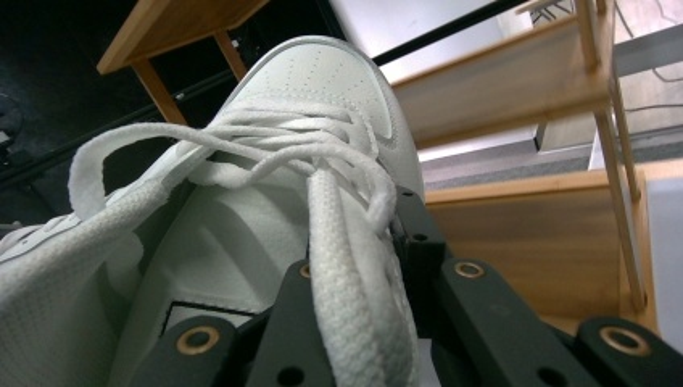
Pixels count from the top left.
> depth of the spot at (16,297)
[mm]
74
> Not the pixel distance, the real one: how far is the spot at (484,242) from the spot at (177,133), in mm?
359
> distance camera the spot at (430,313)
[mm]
80
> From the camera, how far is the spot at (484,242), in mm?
395
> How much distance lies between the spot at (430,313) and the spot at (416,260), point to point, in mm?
13
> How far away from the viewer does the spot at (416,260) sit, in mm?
79
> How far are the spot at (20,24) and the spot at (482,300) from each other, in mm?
1715
